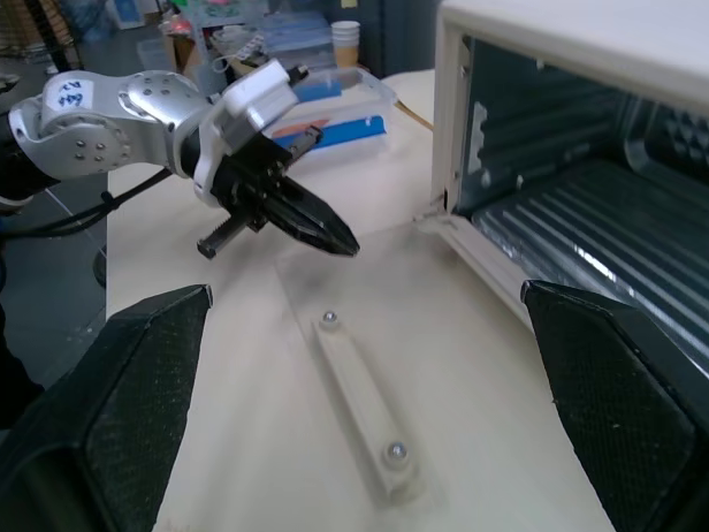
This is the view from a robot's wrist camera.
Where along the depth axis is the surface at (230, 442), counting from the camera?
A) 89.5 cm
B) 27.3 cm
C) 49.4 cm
B
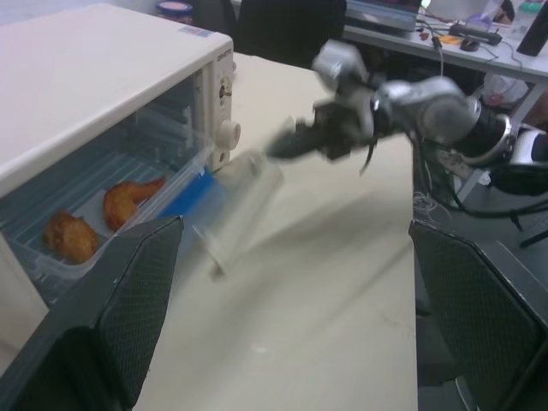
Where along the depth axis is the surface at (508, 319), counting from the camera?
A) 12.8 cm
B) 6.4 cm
B
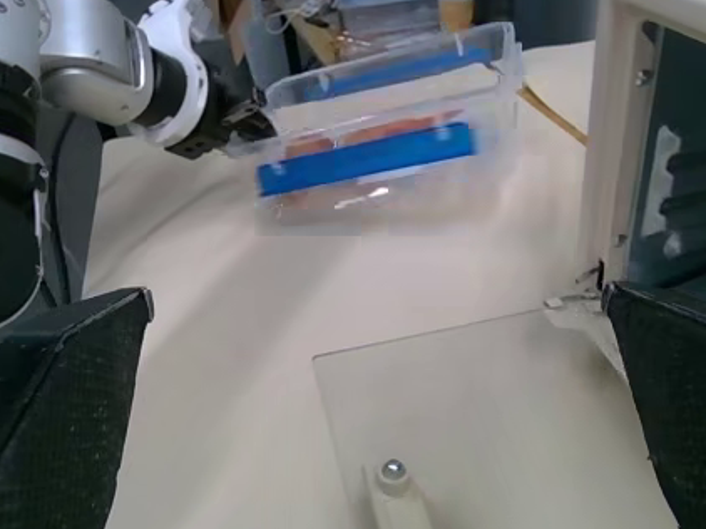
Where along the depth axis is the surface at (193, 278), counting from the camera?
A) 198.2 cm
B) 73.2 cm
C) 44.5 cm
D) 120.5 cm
C
